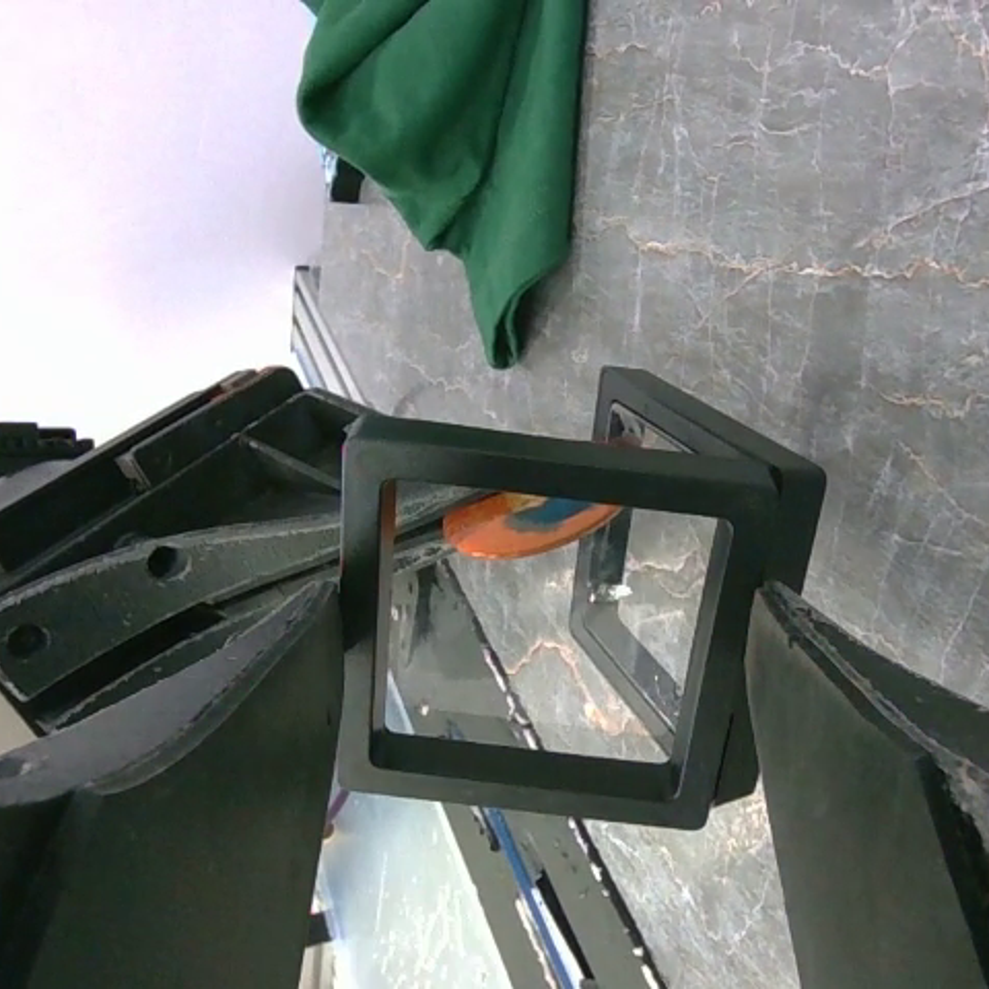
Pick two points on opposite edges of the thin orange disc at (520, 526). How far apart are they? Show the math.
Real size ≈ 2.9 cm
Opposite edges: (441, 526), (602, 526)
Size in the image = 602 − 441 = 161 px
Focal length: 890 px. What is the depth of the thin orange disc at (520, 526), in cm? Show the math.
Depth = focal length × real size ÷ size in the image = 890 × 2.9 ÷ 161 = 16.0 cm
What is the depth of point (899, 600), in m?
0.188
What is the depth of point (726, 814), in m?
0.249
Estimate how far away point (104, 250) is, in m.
0.689
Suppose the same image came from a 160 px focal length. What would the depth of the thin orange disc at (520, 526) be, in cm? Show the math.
Depth = focal length × real size ÷ size in the image = 160 × 2.9 ÷ 161 = 2.9 cm
